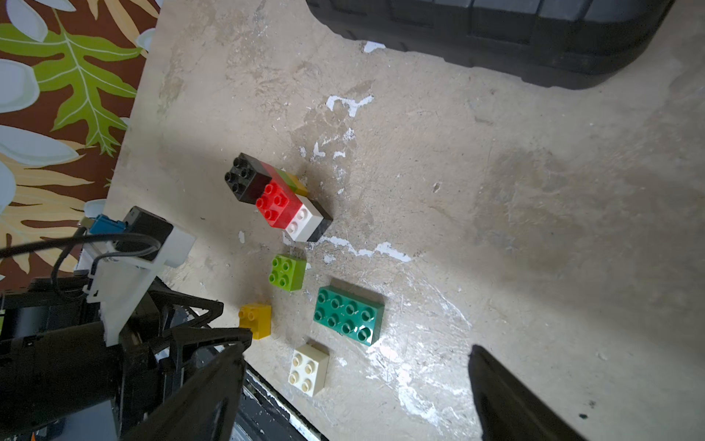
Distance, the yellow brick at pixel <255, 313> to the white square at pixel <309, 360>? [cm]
Approx. 8.3 cm
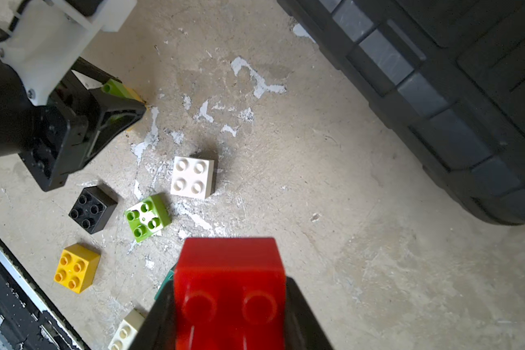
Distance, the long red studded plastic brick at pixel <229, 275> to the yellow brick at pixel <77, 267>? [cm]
Approx. 26.1 cm
